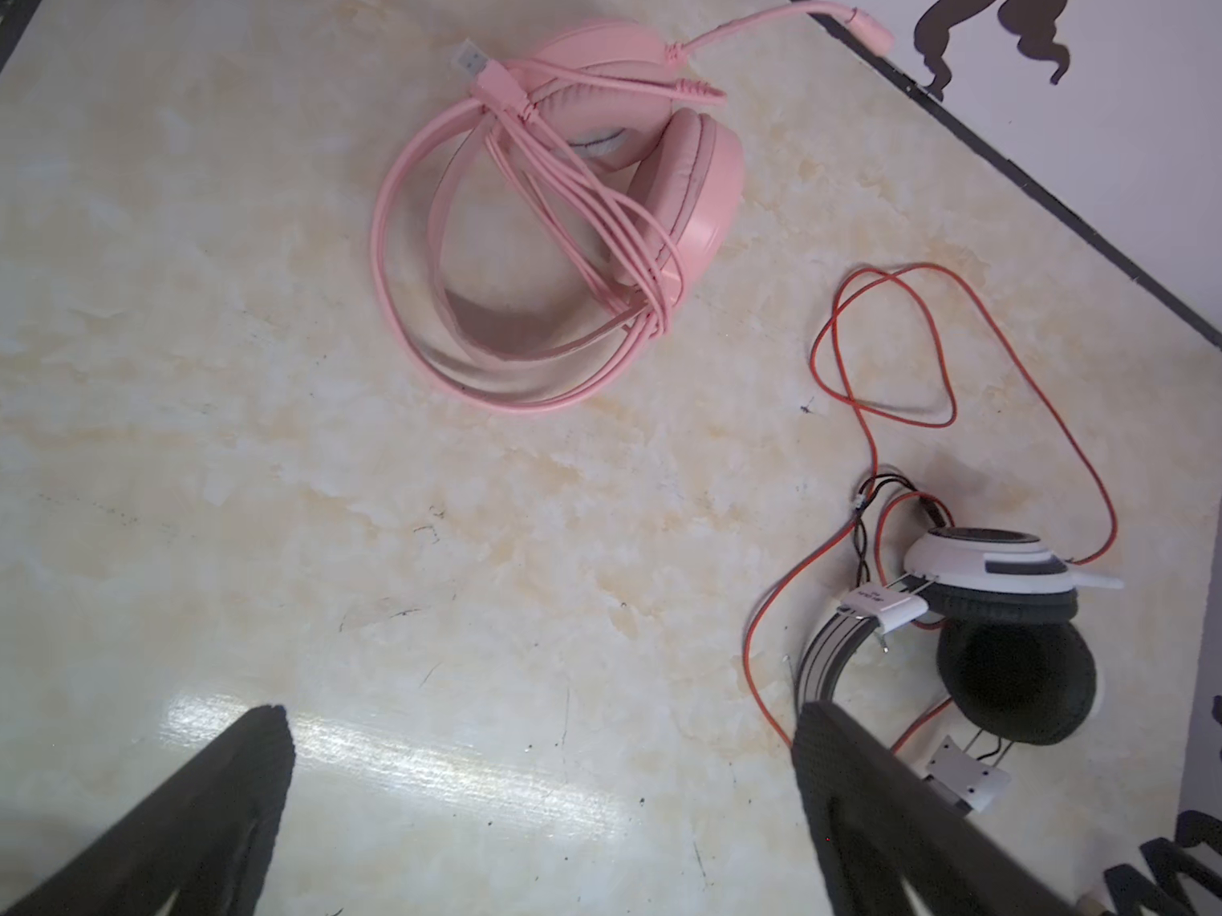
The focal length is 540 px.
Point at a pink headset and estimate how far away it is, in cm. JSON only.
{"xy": [574, 112], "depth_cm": 28.3}
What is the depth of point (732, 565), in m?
0.399
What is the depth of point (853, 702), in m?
0.429
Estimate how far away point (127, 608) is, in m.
0.283
